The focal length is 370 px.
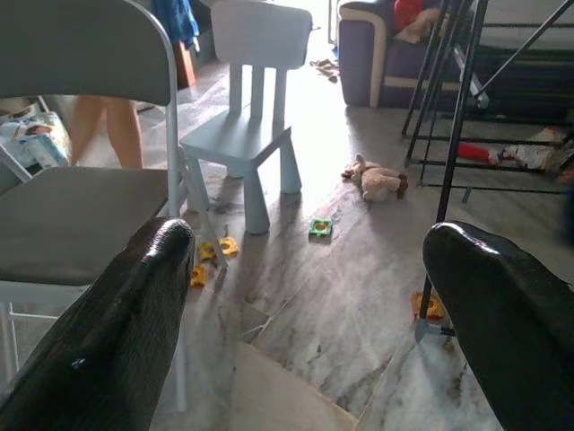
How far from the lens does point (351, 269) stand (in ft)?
3.471

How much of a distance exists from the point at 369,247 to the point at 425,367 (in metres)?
0.388

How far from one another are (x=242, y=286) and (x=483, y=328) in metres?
0.985

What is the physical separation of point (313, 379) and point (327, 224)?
51.3cm

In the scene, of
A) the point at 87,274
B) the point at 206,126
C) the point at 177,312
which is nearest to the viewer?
the point at 177,312

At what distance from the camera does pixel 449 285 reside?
9.3 cm

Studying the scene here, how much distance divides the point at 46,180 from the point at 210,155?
0.419m

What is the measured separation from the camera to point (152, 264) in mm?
74

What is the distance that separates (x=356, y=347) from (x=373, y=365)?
0.181 feet

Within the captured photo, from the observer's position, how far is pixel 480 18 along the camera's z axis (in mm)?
654

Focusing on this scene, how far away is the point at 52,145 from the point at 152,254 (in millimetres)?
1635

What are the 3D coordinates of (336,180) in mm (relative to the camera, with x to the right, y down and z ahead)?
(179, -130, 1390)

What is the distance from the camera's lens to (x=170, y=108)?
669 millimetres

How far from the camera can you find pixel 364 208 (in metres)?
1.260

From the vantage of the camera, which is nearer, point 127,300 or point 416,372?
point 127,300

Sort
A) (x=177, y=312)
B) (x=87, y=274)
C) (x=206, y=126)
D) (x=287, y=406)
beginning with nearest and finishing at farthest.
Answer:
(x=177, y=312), (x=87, y=274), (x=287, y=406), (x=206, y=126)

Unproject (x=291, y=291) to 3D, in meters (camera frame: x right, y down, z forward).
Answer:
(0.007, 0.213, 1.010)

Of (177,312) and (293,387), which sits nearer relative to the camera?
(177,312)

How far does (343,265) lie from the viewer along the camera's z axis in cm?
107.1

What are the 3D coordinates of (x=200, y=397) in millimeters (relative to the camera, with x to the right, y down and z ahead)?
(-198, 408, 810)

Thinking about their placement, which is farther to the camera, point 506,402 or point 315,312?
point 315,312

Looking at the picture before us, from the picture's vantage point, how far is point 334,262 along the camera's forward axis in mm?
1082

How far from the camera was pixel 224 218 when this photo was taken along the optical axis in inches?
49.31
